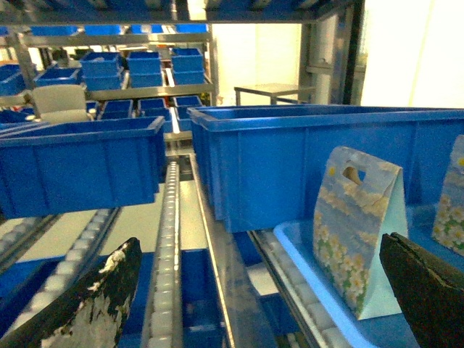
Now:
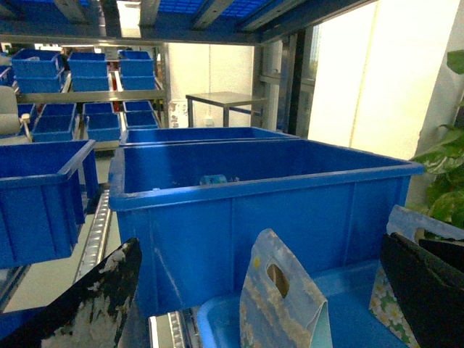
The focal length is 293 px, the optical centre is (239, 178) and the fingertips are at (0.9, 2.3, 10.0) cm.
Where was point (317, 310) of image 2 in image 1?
[393, 176]
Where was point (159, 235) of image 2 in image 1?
[245, 158]
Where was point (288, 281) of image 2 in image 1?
[364, 171]
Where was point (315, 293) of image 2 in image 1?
[390, 167]
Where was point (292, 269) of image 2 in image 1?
[368, 161]
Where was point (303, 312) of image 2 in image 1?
[380, 183]
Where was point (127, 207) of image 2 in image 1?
[221, 129]
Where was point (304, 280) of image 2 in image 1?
[380, 163]
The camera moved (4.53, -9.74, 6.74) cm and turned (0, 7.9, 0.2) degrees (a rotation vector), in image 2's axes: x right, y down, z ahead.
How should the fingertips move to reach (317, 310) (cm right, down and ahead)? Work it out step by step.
Match in image 1: (393, 176)
Lens distortion: small
Without the rotation = (393, 176) rotated by (0, -7.9, -0.2) degrees = (345, 176)
Disparity in y = 176 − 310 = -134 px
Pixels from centre = 176 − 178 = -2 px
Depth = (focal length × move down − pixels from centre × move ahead) / disparity = (293 × (-9.74) − (-2) × 6.74) / (-134) = (-2853.82 − (-13.48)) / (-134) = -2840.34 / (-134) = 21.2 cm
Right of the camera ≈ 5.7 cm
Down from the camera ≈ 9.7 cm
From the fingertips = (right, down, depth) − fingertips = (5.7, 9.7, 21.2) − (0.9, 2.3, 10.0) = (4.8, 7.4, 11.2) cm
Between the fingers? no
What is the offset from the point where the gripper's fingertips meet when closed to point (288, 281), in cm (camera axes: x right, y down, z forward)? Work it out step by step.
Match in image 1: (364, 171)
Lens distortion: small
Without the rotation = (364, 171) rotated by (0, -7.9, -0.2) degrees = (319, 171)
Disparity in y = 171 − 281 = -110 px
Pixels from centre = 171 − 178 = -7 px
Depth = (focal length × move down − pixels from centre × move ahead) / disparity = (293 × (-9.74) − (-7) × 6.74) / (-110) = (-2853.82 − (-47.18)) / (-110) = -2806.64 / (-110) = 25.5 cm
Right of the camera = (x − centre x) × depth / focal length = (288 − 239) × 25.5 / 293 = 4.3 cm
Down from the camera = (y − centre y) × depth / focal length = (281 − 178) × 25.5 / 293 = 9.0 cm
From the fingertips = (right, down, depth) − fingertips = (4.3, 9.0, 25.5) − (0.9, 2.3, 10.0) = (3.4, 6.7, 15.5) cm
Between the fingers? no
